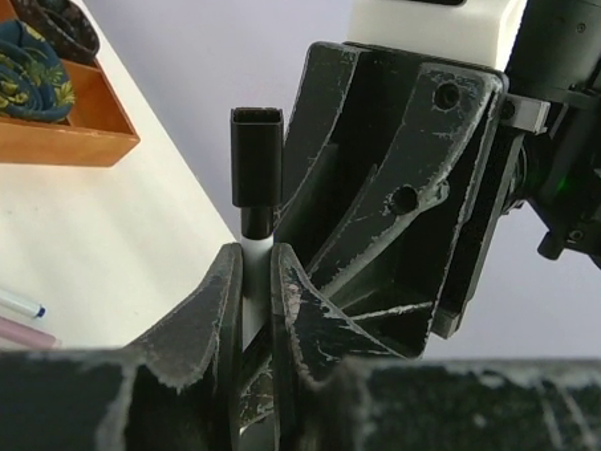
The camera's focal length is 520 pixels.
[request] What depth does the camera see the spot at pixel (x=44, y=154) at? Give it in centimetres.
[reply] 42.4
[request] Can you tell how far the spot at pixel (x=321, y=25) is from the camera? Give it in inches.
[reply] 25.8
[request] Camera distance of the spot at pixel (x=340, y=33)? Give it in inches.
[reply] 25.3
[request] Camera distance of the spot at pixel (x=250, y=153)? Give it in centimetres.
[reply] 12.5
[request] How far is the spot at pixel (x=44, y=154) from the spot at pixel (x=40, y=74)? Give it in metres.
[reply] 0.068
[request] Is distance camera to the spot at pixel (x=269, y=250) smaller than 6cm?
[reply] Nope
